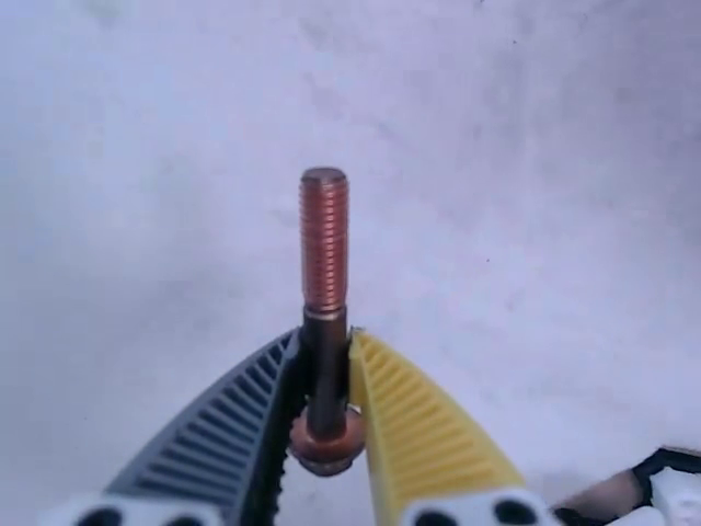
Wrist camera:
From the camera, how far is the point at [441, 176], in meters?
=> 0.173 m
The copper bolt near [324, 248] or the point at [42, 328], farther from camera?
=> The point at [42, 328]
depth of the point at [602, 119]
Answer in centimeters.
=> 16.4 cm
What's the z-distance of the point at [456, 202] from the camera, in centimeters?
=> 17.6 cm
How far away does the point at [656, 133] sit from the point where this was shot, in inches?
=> 6.5 in
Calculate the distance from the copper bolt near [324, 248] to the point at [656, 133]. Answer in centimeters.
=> 13.0 cm
